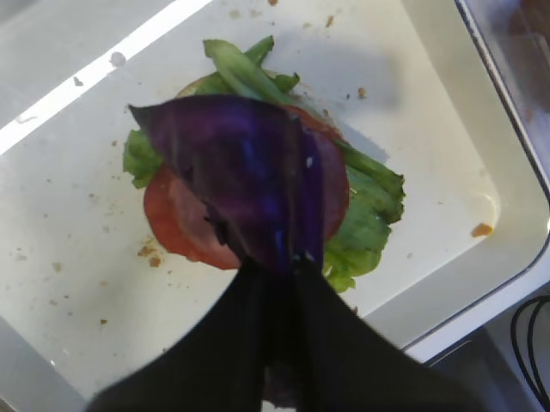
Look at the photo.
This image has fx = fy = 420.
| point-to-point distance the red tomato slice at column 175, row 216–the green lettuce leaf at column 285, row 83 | 2.7 inches. |
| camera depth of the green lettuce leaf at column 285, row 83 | 6.7 inches. |
